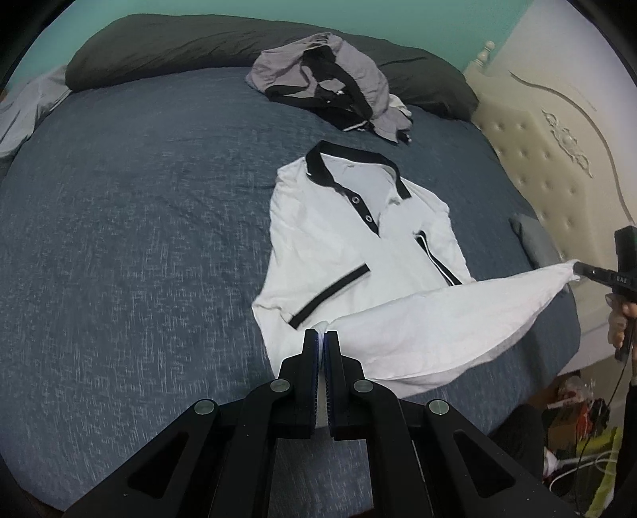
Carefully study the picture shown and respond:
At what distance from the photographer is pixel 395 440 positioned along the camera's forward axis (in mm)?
54

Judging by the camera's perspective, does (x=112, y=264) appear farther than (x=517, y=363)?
No

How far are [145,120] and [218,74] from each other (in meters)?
0.34

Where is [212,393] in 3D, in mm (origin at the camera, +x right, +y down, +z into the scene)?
(-125, 147, 249)

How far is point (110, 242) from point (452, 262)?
643mm

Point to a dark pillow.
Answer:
[167,48]

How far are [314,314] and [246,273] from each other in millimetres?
109

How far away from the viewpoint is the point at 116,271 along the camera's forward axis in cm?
26.2

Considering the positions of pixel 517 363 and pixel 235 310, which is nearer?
pixel 235 310

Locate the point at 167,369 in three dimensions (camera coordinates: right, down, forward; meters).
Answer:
(-0.182, 0.120, 0.241)

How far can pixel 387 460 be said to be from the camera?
48 mm

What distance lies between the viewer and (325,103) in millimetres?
556

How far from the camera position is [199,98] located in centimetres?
47.3

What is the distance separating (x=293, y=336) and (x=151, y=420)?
0.22 metres

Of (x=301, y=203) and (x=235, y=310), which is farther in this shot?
(x=301, y=203)

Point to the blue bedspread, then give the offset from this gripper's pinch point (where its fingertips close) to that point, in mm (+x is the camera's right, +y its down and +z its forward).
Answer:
(139, 239), offset (-262, -80, 163)

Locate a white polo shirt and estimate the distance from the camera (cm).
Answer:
(331, 255), 37.7 cm

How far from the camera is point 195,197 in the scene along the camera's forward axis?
35.4cm

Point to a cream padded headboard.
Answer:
(550, 140)

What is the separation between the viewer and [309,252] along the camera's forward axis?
0.37m

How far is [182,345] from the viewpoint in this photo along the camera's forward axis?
0.855 feet
